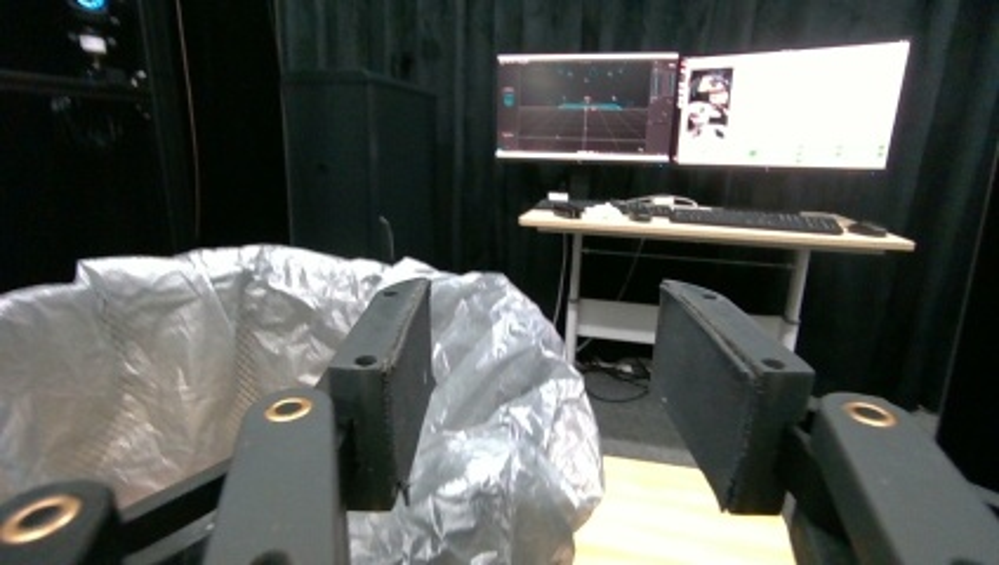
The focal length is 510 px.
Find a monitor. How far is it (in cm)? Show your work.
Location: (585, 102)
Opposite edges: (498, 107), (675, 107)
Size in the image = 675 - 498 = 177 px
Real size ~ 58.6 cm
Depth = focal length * real size / size in the image = 510 * 58.6 / 177 = 168.8 cm
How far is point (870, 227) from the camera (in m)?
1.37
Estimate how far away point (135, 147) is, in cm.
131.2
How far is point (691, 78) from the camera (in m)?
1.62
